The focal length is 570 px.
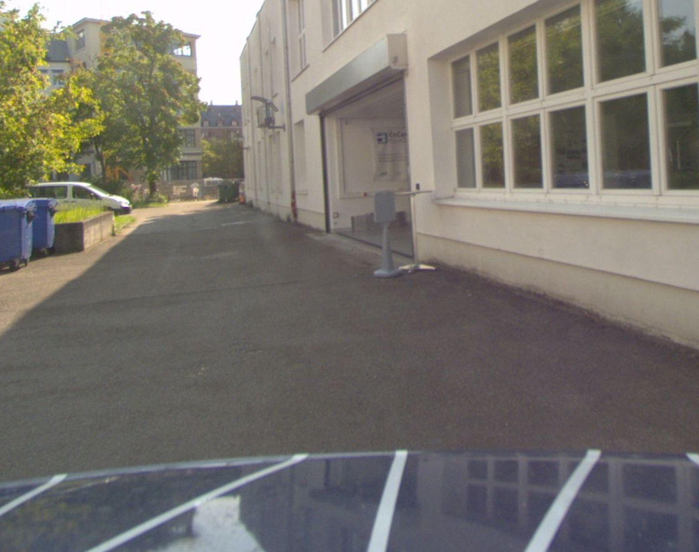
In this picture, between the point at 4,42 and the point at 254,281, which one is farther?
the point at 4,42

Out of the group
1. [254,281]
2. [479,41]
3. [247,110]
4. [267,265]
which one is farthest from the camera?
[247,110]

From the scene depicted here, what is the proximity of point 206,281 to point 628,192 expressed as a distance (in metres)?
7.42

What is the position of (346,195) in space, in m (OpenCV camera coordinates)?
(-0.05, -2.19, 15.31)

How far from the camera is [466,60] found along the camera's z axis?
739cm

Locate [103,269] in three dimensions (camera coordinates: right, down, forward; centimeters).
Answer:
(-496, -23, 1236)

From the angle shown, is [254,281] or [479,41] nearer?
[479,41]

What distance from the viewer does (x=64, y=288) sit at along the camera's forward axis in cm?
1007

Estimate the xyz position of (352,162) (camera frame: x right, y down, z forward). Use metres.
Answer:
(0.13, -3.09, 15.22)

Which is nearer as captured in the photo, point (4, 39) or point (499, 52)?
point (499, 52)

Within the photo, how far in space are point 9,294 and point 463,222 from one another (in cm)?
742

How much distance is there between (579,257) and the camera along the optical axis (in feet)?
17.0

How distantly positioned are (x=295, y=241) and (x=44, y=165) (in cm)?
911

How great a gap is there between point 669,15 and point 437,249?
4562mm

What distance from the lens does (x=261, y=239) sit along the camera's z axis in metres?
16.0

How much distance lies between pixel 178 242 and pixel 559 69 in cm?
1214

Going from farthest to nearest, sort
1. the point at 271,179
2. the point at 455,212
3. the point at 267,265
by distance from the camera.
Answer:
the point at 271,179 > the point at 267,265 > the point at 455,212

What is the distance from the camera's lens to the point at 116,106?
4534 centimetres

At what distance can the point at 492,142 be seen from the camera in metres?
9.30

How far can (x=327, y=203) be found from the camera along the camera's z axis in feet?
50.1

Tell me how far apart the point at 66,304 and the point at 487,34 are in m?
6.93

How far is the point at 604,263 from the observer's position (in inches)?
189

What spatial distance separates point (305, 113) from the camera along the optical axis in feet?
55.1
